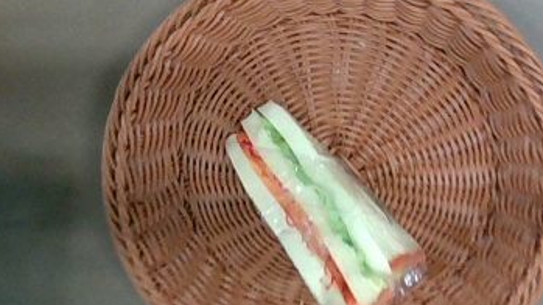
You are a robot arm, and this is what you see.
To bring the sandwich to the middle of the view, should the viewport pan right or left?
Answer:
right
If the goal is to get the sandwich farther from the photo's vertical midline, should I tap its right or left side?
Answer:
left
If a gripper carried one of them right in front of its camera, which would leave more of the scene visible, the basket at x=399, y=66 or the sandwich?
Answer:
the sandwich
